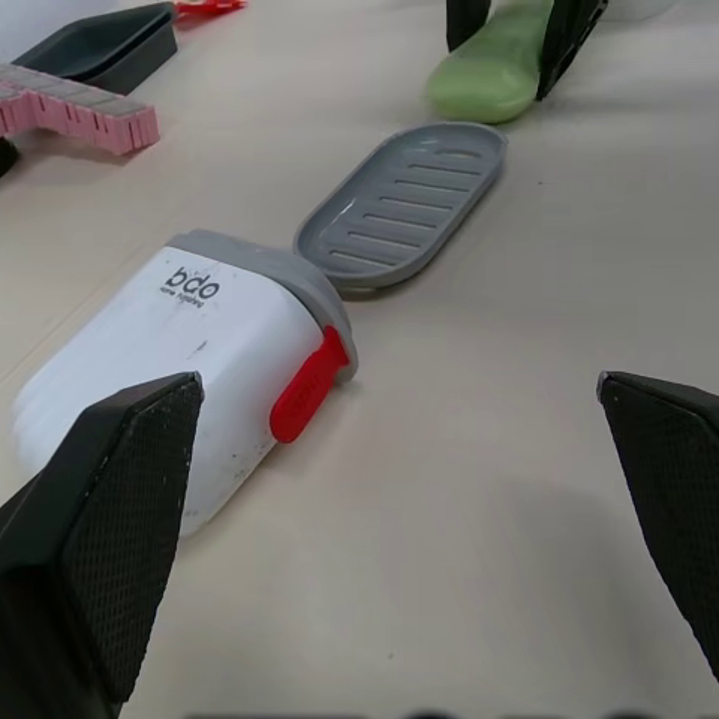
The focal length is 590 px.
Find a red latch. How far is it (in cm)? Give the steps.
Location: (298, 403)
Edges: (275, 438), (340, 341)
Span in the image = sqrt((340 - 275)^2 + (438 - 341)^2) = 117 px
Real span ≈ 3.1 cm
Distance = focal length * real span / span in the image = 590 * 3.1 / 117 = 15.6 cm
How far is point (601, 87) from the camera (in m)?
0.25
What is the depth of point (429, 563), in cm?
13.0
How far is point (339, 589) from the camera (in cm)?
13.2
